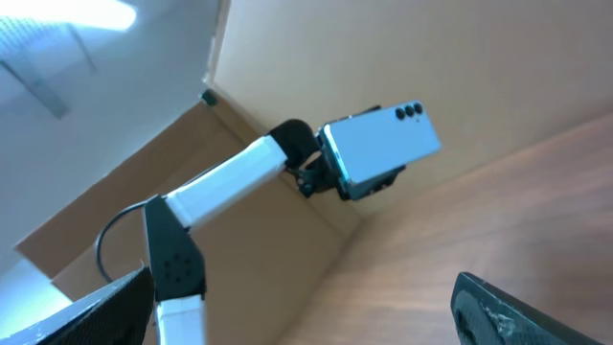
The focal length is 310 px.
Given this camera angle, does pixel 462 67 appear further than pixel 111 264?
No

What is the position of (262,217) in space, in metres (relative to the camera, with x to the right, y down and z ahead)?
(-0.141, 0.159, 1.085)

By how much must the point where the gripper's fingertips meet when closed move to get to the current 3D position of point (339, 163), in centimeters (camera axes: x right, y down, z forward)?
(4.4, -4.5, 28.3)

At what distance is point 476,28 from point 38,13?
3.160 m

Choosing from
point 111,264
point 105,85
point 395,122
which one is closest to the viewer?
point 395,122

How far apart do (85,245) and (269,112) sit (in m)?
0.715

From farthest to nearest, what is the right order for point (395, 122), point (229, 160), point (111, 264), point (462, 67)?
point (111, 264), point (462, 67), point (229, 160), point (395, 122)

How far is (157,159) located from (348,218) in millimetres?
712

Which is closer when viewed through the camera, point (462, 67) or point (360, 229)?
point (462, 67)

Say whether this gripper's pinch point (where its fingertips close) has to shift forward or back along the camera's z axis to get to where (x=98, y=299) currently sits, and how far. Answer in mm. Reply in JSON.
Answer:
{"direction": "back", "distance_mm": 23}

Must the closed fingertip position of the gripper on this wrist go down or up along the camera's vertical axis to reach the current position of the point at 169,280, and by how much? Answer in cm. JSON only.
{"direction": "down", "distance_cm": 9.4}

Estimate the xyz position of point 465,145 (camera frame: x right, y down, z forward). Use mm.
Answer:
(377, -61, 719)

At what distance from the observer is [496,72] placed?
576 millimetres

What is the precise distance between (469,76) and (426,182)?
1.117ft

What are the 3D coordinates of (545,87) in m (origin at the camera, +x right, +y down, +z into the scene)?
(0.428, -0.148, 0.545)

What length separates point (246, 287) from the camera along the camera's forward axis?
0.999m

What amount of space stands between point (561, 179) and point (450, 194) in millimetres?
287

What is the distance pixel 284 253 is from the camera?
106.6 centimetres

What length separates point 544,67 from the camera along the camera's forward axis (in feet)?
1.724

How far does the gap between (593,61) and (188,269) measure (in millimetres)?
670

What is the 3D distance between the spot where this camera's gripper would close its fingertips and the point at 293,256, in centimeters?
101.0

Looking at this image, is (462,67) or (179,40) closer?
(462,67)

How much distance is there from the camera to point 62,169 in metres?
2.755

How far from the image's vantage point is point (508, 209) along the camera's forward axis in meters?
0.528

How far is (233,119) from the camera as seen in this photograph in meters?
1.147

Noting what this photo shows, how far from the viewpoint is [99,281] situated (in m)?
0.925

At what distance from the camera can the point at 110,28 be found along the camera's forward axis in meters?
2.859
